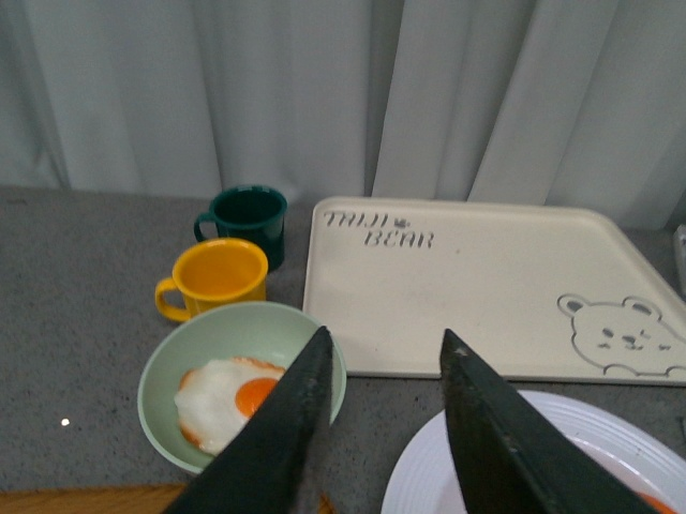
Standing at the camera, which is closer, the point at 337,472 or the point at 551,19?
the point at 337,472

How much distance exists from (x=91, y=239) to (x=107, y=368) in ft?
0.673

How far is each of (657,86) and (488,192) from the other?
0.202 meters

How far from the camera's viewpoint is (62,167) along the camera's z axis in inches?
22.01

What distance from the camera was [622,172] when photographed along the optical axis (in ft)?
1.713

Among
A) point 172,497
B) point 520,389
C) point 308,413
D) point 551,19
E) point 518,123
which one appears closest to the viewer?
point 308,413

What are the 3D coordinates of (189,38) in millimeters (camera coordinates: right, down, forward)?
(-160, -235, 443)

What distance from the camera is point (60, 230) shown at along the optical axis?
1.634ft

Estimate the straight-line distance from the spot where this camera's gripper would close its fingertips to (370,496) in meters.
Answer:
0.225

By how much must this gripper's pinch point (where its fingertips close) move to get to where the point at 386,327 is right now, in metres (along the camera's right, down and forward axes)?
(0.031, 0.041, 0.299)

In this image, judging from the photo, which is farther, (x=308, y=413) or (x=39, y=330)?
(x=39, y=330)

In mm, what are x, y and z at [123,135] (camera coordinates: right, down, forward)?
(-264, -155, 514)

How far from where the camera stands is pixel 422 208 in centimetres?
55.7

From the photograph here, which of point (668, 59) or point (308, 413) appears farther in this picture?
point (668, 59)

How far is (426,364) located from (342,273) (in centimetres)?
13.8

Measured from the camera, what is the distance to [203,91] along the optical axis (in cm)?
47.9

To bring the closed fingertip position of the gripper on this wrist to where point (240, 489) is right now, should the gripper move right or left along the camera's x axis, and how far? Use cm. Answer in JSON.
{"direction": "left", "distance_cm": 2.4}

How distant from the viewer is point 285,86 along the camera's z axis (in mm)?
473

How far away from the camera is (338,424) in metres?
0.320

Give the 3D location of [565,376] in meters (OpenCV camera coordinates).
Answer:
(0.187, 0.094, 0.355)

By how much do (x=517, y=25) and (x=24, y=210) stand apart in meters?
0.611

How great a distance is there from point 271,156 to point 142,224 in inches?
6.97

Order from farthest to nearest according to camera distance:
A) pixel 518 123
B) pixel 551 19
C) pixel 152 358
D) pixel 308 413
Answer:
pixel 518 123 > pixel 551 19 > pixel 152 358 > pixel 308 413

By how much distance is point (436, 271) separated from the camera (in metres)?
0.469

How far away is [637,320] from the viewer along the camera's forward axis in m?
0.427

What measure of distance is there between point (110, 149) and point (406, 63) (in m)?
0.371

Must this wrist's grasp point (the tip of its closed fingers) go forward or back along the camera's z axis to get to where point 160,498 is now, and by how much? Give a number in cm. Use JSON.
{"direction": "forward", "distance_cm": 15.8}
